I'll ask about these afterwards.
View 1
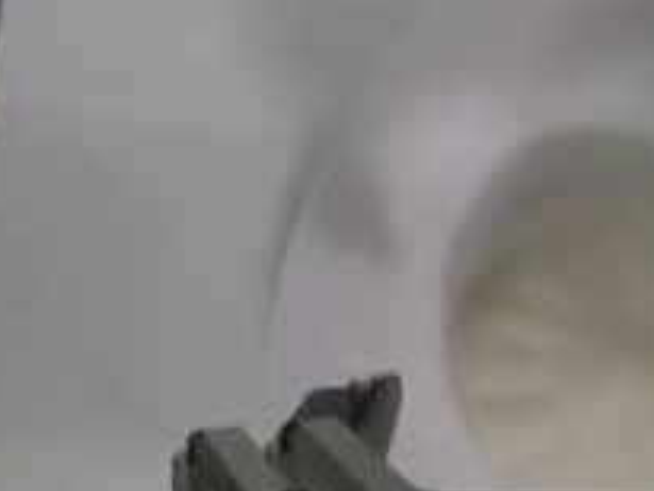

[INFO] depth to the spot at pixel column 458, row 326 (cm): 27
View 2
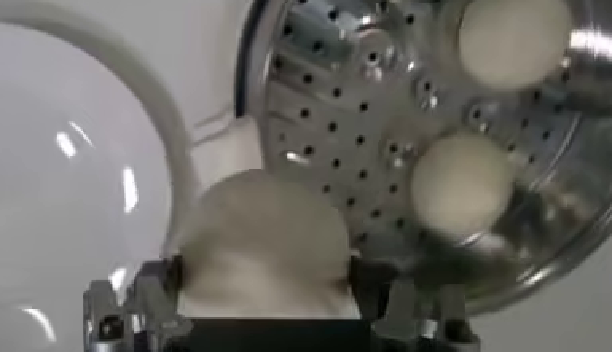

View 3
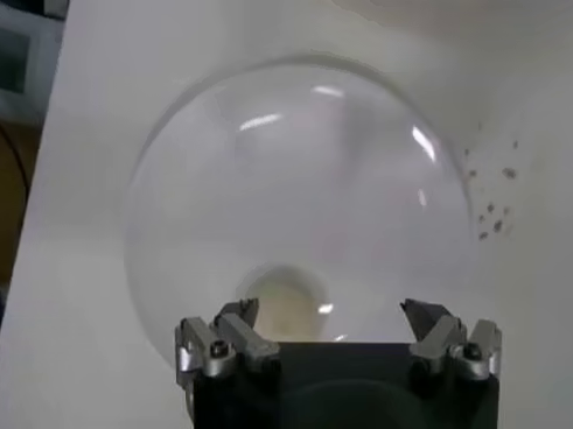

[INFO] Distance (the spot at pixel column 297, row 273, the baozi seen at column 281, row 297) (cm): 3
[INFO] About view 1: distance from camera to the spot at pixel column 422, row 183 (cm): 27
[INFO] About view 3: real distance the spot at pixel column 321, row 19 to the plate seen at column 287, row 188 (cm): 17
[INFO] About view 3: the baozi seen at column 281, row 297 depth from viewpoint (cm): 35
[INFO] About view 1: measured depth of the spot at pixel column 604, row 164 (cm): 27
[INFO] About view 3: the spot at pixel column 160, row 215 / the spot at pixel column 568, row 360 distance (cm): 45
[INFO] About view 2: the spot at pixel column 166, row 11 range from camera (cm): 46
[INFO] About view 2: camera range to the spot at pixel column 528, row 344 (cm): 75
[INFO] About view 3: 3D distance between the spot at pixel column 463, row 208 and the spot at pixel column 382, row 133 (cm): 11
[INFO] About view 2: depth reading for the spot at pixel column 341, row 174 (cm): 40
